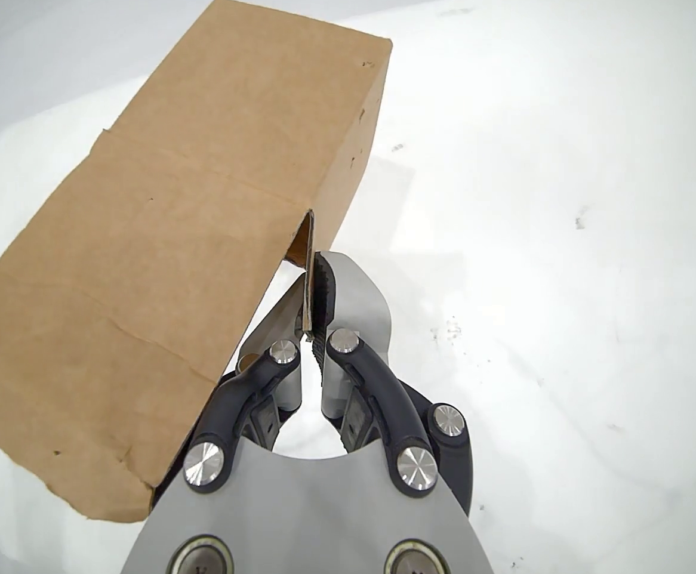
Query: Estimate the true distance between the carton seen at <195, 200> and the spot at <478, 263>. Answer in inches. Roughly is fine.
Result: 9
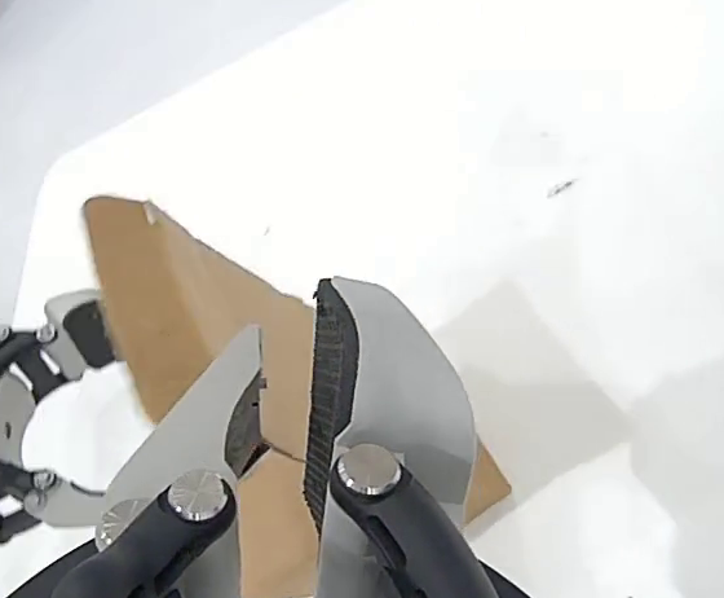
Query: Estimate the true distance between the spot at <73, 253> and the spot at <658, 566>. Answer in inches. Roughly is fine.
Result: 20
